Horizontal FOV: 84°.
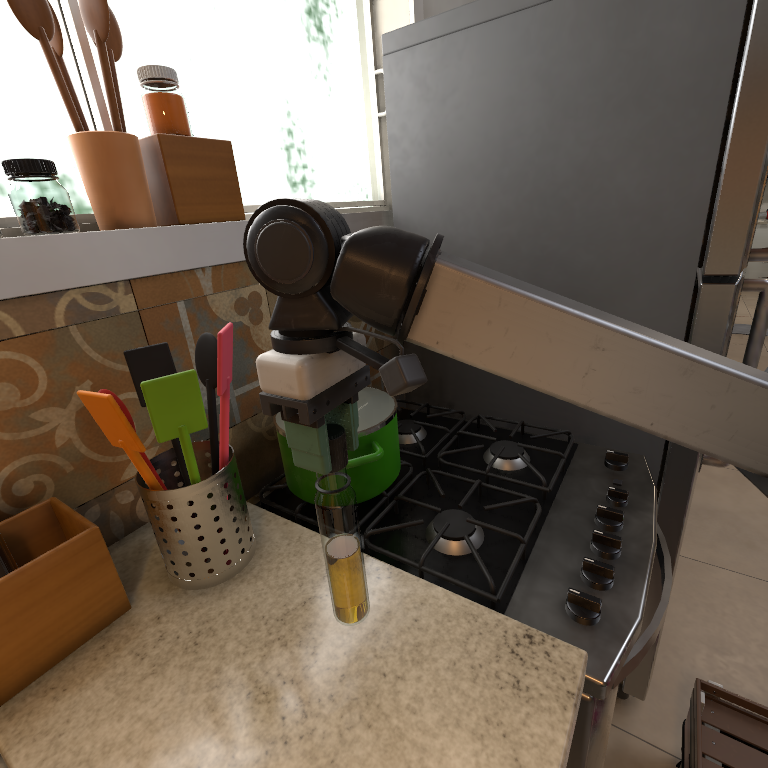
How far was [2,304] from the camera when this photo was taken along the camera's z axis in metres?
0.49

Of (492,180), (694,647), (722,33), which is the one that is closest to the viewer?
(722,33)

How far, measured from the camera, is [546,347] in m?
0.31

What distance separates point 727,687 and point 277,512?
146.3 cm

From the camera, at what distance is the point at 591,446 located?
0.88 metres

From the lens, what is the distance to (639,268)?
2.667ft

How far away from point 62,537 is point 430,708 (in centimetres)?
49.1

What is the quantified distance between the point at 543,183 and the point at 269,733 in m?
0.96

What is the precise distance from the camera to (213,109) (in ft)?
8.01

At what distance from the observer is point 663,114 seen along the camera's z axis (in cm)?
71.7

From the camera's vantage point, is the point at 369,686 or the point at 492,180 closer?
the point at 369,686

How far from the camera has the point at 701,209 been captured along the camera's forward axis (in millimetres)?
733

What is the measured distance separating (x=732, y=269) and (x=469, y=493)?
0.60 metres

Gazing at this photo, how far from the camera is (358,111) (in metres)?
3.47

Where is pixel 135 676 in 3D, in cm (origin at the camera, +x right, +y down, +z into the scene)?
(-25.6, 30.1, 43.6)

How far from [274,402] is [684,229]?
2.624ft

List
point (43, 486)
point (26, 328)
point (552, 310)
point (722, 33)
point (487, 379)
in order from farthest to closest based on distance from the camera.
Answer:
point (487, 379) → point (722, 33) → point (43, 486) → point (26, 328) → point (552, 310)

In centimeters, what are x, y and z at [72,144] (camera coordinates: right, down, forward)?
(-41.3, -31.8, 56.2)

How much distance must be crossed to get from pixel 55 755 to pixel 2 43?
8.043 feet

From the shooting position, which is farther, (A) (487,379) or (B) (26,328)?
(A) (487,379)

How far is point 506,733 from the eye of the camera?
14.27 inches

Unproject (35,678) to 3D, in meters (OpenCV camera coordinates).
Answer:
(-0.362, 0.306, 0.440)
